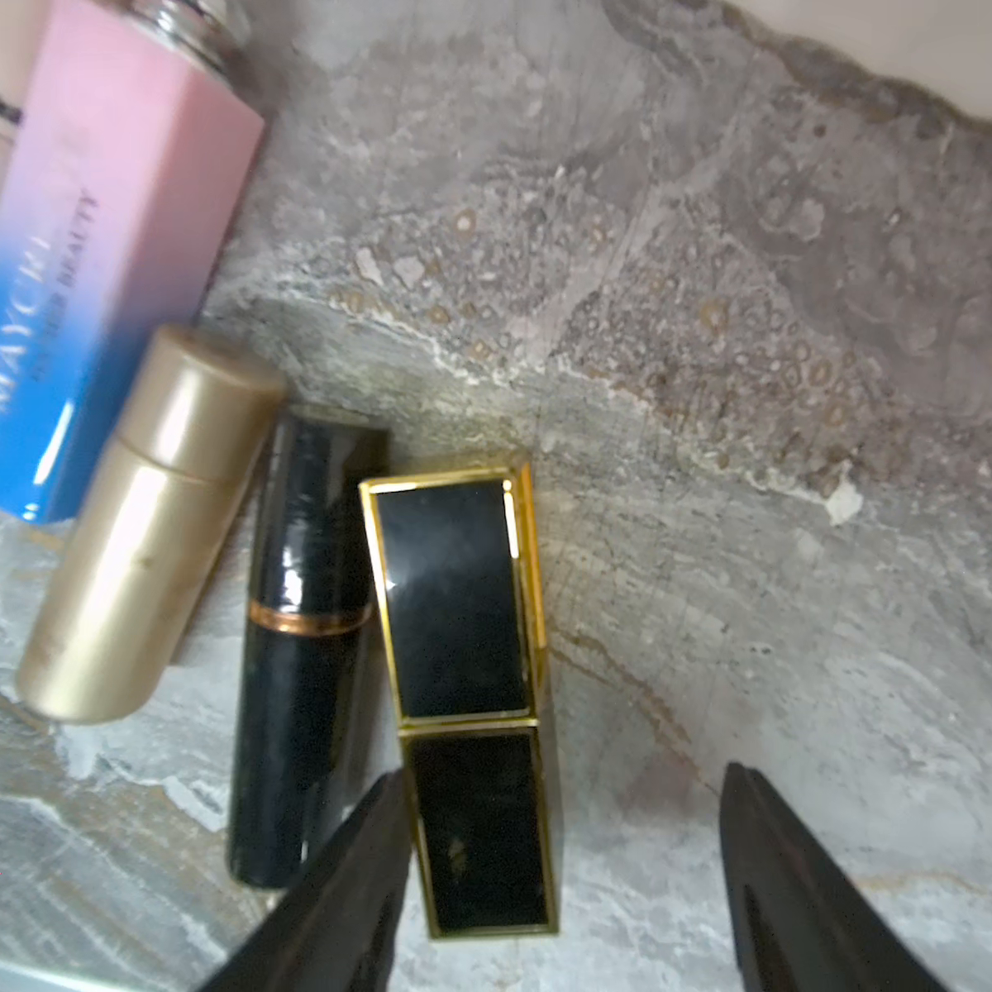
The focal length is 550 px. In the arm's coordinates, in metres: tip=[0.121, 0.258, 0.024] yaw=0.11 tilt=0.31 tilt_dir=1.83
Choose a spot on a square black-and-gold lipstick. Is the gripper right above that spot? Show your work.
Square black-and-gold lipstick: pixel (458, 600)
Going straight down, the gripper lands at: (583, 745)
Gap right in the picture ≈ -0.018 m
Gap up in the picture ≈ 0.035 m
Picture right, in the arm's axes = (cos(yaw), sin(yaw)) = (cos(0.11), sin(0.11)) = (0.994, 0.110)
Picture up, in the arm's axes = (-sin(yaw), cos(yaw)) = (-0.110, 0.994)
Move = gap right × picture right + gap up × picture up = -0.018 × (0.994, 0.110) + 0.035 × (-0.110, 0.994) = (-0.022, 0.033) m
Target = tip + move = (0.121, 0.258) + (-0.022, 0.033) = (0.099, 0.291) m
Length of the move = √((-0.022)² + 0.033²) = 0.040 m
Lined up (within 0.02 m)? 0.040 ≥ 0.02, so no
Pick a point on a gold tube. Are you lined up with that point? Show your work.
Gold tube: pixel (150, 525)
Going straight down, the gripper lands at: (583, 745)
Gap right in the picture ≈ -0.070 m
Gap up in the picture ≈ 0.044 m
Picture right, in the arm's axes = (cos(yaw), sin(yaw)) = (cos(0.11), sin(0.11)) = (0.994, 0.110)
Picture up, in the arm's axes = (-sin(yaw), cos(yaw)) = (-0.110, 0.994)
Move = gap right × picture right + gap up × picture up = -0.070 × (0.994, 0.110) + 0.044 × (-0.110, 0.994) = (-0.074, 0.036) m
Target = tip + move = (0.121, 0.258) + (-0.074, 0.036) = (0.047, 0.294) m
Length of the move = √((-0.074)² + 0.036²) = 0.082 m
Lined up (within 0.02 m)? 0.082 ≥ 0.02, so no
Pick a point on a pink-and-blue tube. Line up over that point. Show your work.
Pink-and-blue tube: pixel (95, 258)
Going straight down, the gripper lands at: (583, 745)
Gap right in the picture ≈ -0.070 m
Gap up in the picture ≈ 0.082 m
Picture right, in the arm's axes = (cos(yaw), sin(yaw)) = (cos(0.11), sin(0.11)) = (0.994, 0.110)
Picture up, in the arm's axes = (-sin(yaw), cos(yaw)) = (-0.110, 0.994)
Move = gap right × picture right + gap up × picture up = -0.070 × (0.994, 0.110) + 0.082 × (-0.110, 0.994) = (-0.079, 0.074) m
Target = tip + move = (0.121, 0.258) + (-0.079, 0.074) = (0.042, 0.332) m
Length of the move = √((-0.079)² + 0.074²) = 0.108 m
Lined up already (within 0.02 m)? 0.108 ≥ 0.02, so no
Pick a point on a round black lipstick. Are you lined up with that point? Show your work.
Round black lipstick: pixel (307, 634)
Going straight down, the gripper lands at: (583, 745)
Gap right in the picture ≈ -0.045 m
Gap up in the picture ≈ 0.028 m
Picture right, in the arm's axes = (cos(yaw), sin(yaw)) = (cos(0.11), sin(0.11)) = (0.994, 0.110)
Picture up, in the arm's axes = (-sin(yaw), cos(yaw)) = (-0.110, 0.994)
Move = gap right × picture right + gap up × picture up = -0.045 × (0.994, 0.110) + 0.028 × (-0.110, 0.994) = (-0.048, 0.023) m
Target = tip + move = (0.121, 0.258) + (-0.048, 0.023) = (0.073, 0.281) m
Length of the move = √((-0.048)² + 0.023²) = 0.053 m
Lined up (within 0.02 m)? 0.053 ≥ 0.02, so no
